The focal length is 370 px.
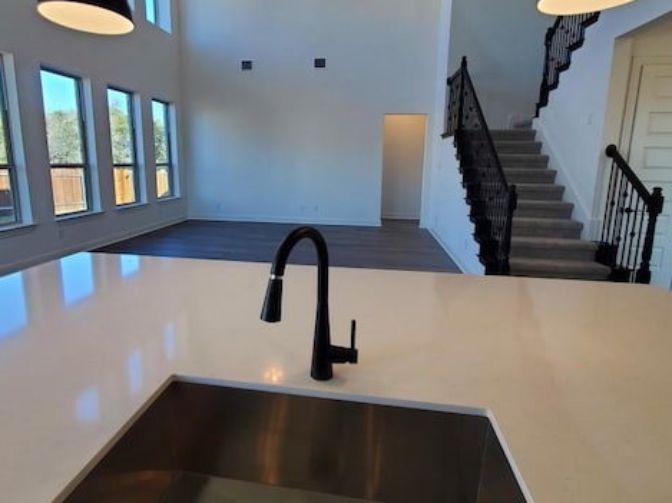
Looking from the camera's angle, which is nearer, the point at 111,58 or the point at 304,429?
the point at 304,429

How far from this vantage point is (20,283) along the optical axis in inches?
50.9

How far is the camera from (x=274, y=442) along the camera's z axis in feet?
2.80

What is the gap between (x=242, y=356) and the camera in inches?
34.8

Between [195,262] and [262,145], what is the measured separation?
599cm

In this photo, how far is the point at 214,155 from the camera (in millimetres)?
7264

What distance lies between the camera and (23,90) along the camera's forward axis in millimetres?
3741

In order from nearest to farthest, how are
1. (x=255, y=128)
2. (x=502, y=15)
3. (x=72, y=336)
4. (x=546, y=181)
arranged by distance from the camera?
(x=72, y=336) < (x=546, y=181) < (x=502, y=15) < (x=255, y=128)

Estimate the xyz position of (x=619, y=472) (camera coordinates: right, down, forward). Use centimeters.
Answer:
(43, 33, 62)

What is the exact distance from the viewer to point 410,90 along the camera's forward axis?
668 centimetres

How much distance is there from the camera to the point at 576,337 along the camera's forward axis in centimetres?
106

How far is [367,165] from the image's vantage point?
706 centimetres

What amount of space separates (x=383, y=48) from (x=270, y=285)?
7031 millimetres

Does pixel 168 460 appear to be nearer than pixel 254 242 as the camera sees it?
Yes

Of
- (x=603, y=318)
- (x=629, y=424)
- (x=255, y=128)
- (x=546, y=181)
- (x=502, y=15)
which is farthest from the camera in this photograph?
(x=255, y=128)

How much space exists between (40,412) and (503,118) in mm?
6870

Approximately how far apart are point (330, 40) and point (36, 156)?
5.11 m

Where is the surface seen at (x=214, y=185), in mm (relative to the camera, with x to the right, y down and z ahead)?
(-2553, -1400, 7432)

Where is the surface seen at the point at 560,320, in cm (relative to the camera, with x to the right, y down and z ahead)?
(67, 20, 116)

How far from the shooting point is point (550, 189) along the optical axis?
428cm

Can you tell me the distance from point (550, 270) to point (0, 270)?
557 centimetres

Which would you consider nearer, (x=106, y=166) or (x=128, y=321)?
(x=128, y=321)

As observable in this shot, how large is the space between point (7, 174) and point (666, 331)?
5.43m
